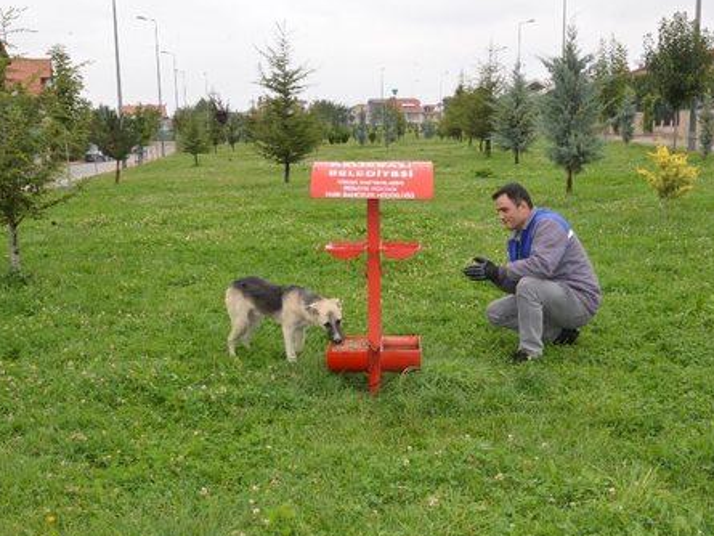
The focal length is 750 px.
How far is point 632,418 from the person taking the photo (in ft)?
17.8

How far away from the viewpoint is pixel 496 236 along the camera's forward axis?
12671mm

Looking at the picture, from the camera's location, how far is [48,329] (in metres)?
7.93

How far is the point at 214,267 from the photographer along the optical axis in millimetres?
10713

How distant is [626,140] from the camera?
47.0 meters

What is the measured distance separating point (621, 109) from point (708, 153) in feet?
61.2

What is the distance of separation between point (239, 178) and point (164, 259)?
15.8m

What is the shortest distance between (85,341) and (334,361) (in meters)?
2.86

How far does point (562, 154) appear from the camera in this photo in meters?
17.4

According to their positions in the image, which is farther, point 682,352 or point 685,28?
point 685,28

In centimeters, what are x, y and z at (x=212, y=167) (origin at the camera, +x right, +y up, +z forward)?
(-686, 479, 3609)

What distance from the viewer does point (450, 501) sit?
4.35 meters

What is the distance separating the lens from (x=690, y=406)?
553 cm

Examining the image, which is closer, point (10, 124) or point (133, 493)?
point (133, 493)

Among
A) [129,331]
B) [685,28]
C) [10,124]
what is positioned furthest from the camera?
[685,28]

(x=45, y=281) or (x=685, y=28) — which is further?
(x=685, y=28)

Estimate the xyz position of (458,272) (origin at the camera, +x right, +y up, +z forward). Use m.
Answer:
(1.38, -0.05, 10.18)

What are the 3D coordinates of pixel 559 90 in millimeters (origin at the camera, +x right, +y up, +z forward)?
(4804, 4214, 17517)

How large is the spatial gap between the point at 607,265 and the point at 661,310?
2.27 meters

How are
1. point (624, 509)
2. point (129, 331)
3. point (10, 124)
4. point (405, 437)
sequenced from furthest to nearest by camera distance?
1. point (10, 124)
2. point (129, 331)
3. point (405, 437)
4. point (624, 509)

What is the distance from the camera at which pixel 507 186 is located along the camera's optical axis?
21.6 ft

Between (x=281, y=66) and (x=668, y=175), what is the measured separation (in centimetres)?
1571

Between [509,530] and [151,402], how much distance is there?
10.5ft
